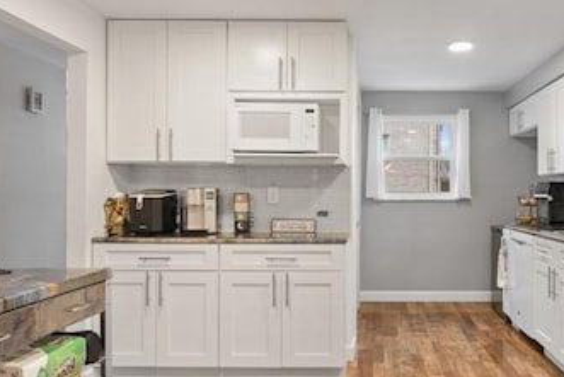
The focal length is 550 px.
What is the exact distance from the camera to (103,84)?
12.9 feet

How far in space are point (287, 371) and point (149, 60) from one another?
2224 millimetres

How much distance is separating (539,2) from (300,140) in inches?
66.3

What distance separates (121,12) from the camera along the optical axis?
378 cm

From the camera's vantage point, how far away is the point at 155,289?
11.9 feet

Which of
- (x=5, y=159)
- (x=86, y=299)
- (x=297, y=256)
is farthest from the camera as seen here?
(x=5, y=159)

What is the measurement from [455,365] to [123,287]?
224 cm

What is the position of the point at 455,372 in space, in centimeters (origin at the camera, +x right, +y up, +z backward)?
(115, -122, -351)

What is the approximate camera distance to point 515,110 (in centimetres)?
547

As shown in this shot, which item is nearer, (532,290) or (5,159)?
(532,290)

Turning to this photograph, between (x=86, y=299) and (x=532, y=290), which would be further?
(x=532, y=290)

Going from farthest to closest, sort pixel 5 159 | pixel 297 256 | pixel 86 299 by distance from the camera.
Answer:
pixel 5 159 > pixel 297 256 > pixel 86 299

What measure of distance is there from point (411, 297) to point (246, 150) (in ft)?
10.1

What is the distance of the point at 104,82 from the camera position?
394 centimetres

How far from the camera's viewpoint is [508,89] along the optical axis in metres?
5.64

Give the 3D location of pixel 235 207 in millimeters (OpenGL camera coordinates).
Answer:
(-293, -131, -3921)

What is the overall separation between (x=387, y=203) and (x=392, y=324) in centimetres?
151

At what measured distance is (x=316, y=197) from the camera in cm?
398

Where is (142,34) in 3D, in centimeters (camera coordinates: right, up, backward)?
(-89, 101, -391)

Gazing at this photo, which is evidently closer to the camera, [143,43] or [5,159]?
[143,43]

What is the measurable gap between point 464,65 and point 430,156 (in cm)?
145

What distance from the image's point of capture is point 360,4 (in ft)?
10.8

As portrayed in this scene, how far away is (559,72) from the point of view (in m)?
4.10
